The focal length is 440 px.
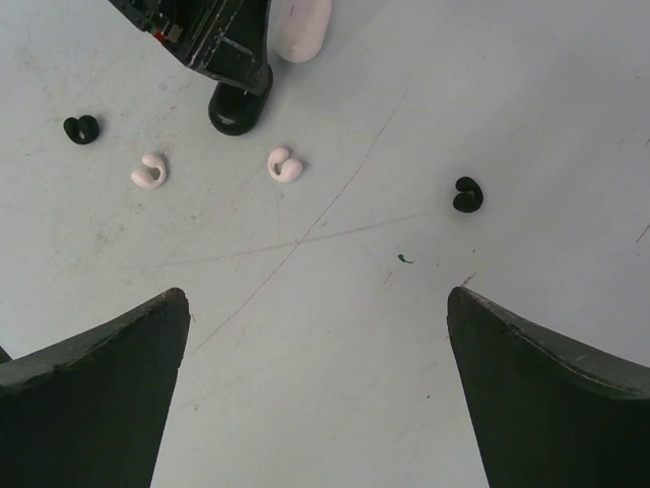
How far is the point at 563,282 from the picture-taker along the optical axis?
318 mm

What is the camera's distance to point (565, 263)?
0.32m

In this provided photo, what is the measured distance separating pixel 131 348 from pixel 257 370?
0.22m

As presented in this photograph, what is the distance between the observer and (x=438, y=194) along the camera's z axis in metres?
0.33

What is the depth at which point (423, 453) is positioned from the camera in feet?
0.98

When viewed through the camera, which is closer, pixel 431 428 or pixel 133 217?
pixel 431 428

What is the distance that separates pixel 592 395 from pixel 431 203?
26.9 cm

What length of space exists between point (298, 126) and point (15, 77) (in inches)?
9.53

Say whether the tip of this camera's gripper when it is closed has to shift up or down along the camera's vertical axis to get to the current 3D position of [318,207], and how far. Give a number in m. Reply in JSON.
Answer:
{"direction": "up", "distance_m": 0.045}

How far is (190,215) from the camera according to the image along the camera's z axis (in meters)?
0.33

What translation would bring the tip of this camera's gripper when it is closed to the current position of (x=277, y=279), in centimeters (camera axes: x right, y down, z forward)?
(-3.2, 0.8, 17.3)

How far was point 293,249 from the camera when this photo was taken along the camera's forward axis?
32.6cm

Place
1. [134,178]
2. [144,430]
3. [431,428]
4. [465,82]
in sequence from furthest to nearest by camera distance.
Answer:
[465,82] → [134,178] → [431,428] → [144,430]

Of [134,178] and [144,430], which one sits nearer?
[144,430]

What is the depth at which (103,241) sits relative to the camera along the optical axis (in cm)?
33.0

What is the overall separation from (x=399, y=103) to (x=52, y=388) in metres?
0.32

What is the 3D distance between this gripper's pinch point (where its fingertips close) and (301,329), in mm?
172

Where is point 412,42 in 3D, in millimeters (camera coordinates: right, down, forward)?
(71, -165, 357)

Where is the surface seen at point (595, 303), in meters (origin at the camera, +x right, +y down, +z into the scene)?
(0.194, 0.043, 0.315)

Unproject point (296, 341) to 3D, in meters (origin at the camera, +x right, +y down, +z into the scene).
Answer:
(-0.021, 0.070, 0.314)

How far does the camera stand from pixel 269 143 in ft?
1.12

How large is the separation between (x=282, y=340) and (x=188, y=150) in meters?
0.16

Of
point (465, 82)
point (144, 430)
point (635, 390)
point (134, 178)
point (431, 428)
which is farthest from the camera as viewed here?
point (465, 82)

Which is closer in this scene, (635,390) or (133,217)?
(635,390)

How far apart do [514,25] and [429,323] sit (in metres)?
0.25

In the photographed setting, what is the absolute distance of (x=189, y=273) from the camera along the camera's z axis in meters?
0.32

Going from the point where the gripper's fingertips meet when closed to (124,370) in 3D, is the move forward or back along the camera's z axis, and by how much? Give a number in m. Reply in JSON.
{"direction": "back", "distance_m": 0.049}
